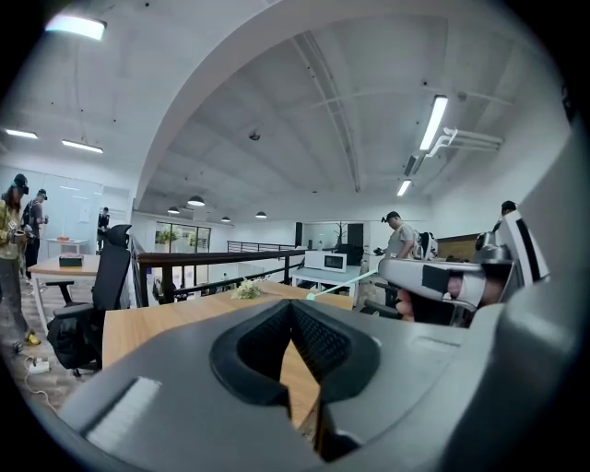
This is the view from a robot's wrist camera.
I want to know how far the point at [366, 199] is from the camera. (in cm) Its depth is about 534.1 centimetres.
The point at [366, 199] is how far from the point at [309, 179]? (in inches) My estimate is 100.3 inches.
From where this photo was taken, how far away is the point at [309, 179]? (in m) 5.113 metres, roughly.
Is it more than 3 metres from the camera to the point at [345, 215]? yes
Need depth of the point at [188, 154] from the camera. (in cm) It's roughly 319.2 centimetres from the lens.
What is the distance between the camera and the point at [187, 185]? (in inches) Close to 190.0 inches.
